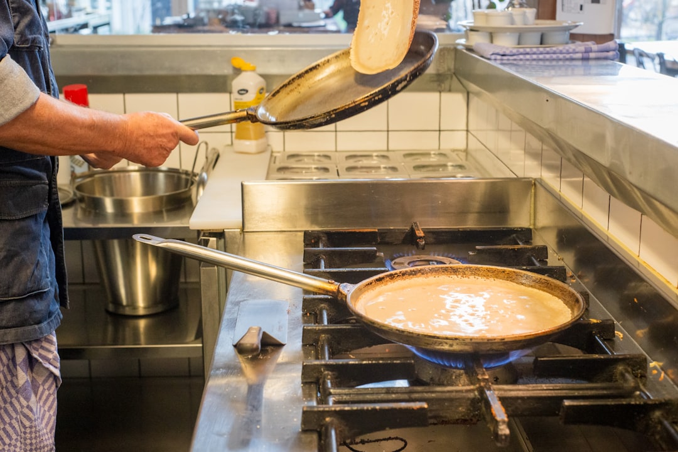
Q1. The yellow squeeze bottle, length end to end?
[A] 0.1 metres
[B] 0.2 metres
A1. [B]

Q2. What's the camera depth reading for the white ceramic plate @ (471,46)?
[A] 1.3 metres
[B] 0.7 metres
[C] 2.4 metres
[D] 0.4 metres
A2. [C]

Q3. What's your best estimate of how long the stainless steel bucket @ (130,257) is?
[A] 0.3 metres
[B] 0.2 metres
A3. [A]

Q4. The yellow squeeze bottle @ (245,100) is how far from the stainless steel bucket @ (130,257)?
[A] 0.3 metres
[B] 0.4 metres
A4. [B]

Q5. What's the overall length of the white ceramic plate @ (471,46)?
[A] 0.3 metres
[B] 0.6 metres
A5. [A]

